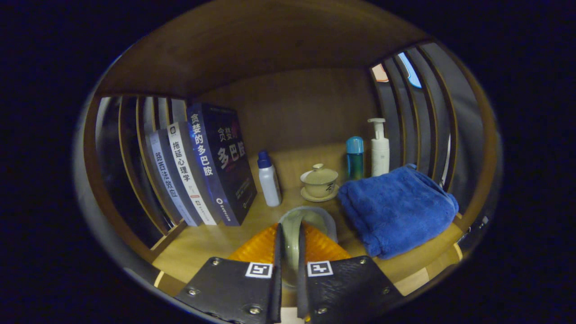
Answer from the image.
the depth at the wooden countertop located at (198, 247)? Measure in inches.

Around 7.5 in.

Which is more close to camera, the white pump bottle located at (379, 150) or the surface at (284, 158)?

The white pump bottle located at (379, 150) is nearer the lens.

closer one? the surface at (369, 84) / the folded blue towel located at (396, 211)

The folded blue towel located at (396, 211) is the nearer one.

What's the z-distance of the surface at (347, 231) from the camera? Measure in inches.

About 8.0 in from the camera.

What distance is the small white bottle located at (269, 180) from the camera at? Measure in inches.

That's 11.6 in.

Please give distance of the lidded tea bowl located at (319, 180) from the wooden countertop located at (198, 247). Measure in inches.

About 11.1 in.

